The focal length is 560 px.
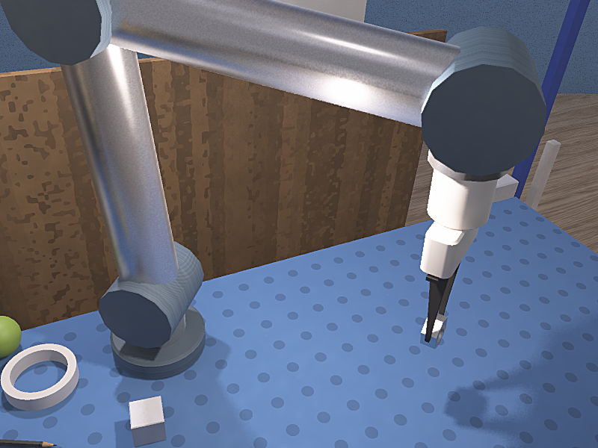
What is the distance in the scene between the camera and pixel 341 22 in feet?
1.74

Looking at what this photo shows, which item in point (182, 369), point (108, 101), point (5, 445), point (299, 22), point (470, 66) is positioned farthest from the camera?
point (182, 369)

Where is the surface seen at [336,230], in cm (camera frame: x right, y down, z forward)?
(10.7, 1.8, 162.0)

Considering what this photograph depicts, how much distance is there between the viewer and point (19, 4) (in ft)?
1.77

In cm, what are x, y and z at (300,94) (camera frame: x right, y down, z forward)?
(0.2, -13.0, 56.0)

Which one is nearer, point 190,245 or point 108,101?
point 108,101

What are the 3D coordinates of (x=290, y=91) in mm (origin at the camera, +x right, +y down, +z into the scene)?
(-9, -133, 561)

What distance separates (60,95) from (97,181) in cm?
48.2

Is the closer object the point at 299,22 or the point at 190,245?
the point at 299,22

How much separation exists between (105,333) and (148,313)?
17.9 centimetres

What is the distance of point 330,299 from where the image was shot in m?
0.98

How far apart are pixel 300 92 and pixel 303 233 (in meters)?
1.02

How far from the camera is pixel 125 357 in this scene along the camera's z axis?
0.81m

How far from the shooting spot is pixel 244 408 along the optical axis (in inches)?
31.16

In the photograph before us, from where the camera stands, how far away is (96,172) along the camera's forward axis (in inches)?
25.93

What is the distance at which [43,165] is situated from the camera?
1118mm

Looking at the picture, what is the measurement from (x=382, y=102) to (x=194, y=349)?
1.591ft

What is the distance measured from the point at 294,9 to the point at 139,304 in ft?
1.41

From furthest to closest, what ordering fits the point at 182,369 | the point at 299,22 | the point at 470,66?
the point at 182,369 > the point at 299,22 > the point at 470,66

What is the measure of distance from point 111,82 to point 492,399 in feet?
2.23

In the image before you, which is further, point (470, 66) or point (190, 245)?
point (190, 245)

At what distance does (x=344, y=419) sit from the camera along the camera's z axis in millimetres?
788

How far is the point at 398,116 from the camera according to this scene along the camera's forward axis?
0.55 m
